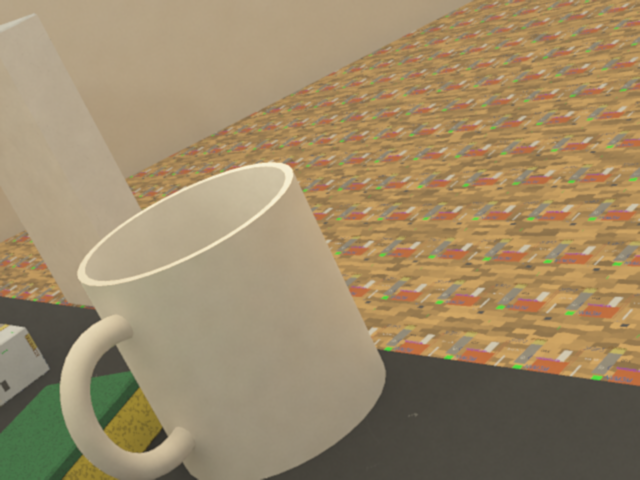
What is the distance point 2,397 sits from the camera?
565 millimetres

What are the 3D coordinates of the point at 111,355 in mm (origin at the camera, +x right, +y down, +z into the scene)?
(-109, 60, 563)

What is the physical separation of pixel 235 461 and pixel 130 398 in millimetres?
76

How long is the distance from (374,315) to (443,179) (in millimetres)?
608

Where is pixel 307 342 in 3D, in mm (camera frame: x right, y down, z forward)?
(-4, 36, 383)

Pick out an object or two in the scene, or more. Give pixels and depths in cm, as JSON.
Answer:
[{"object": "mug", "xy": [224, 332], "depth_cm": 37.0}]

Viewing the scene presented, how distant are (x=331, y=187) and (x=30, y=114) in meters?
0.824

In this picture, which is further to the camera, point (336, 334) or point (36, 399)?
point (36, 399)

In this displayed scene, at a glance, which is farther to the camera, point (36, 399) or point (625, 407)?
point (36, 399)

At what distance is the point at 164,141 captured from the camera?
397.9 cm

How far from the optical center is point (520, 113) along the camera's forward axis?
2763mm

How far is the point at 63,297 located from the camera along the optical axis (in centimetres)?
300.5

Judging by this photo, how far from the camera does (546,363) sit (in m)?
1.667

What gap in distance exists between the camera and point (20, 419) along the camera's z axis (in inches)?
18.16

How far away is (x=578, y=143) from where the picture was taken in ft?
7.925

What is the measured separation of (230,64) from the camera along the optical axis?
3978 mm

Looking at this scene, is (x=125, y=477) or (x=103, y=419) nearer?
(x=125, y=477)

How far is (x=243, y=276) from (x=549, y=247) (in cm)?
171.1
